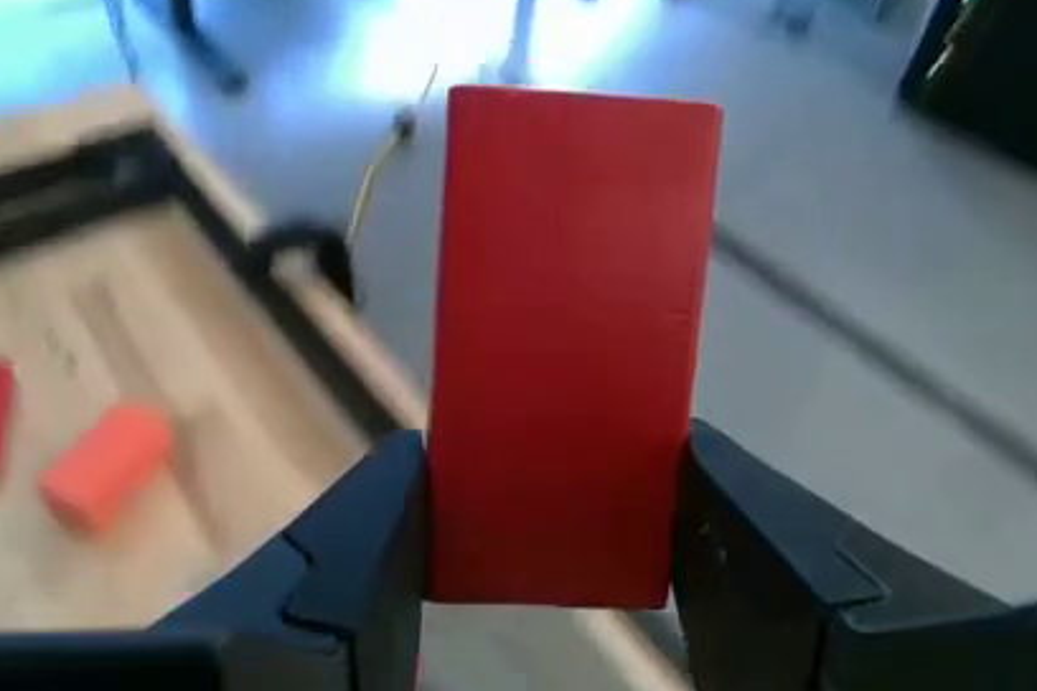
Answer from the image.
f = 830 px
Would you mind estimating how wide the red block at x=578, y=229 is?
approx. 0.030 m
will need to grip the orange block at x=115, y=458, how wide is it
approx. 0.039 m
Which of the red block at x=578, y=229 and the orange block at x=115, y=458 is the camera farther from?
the orange block
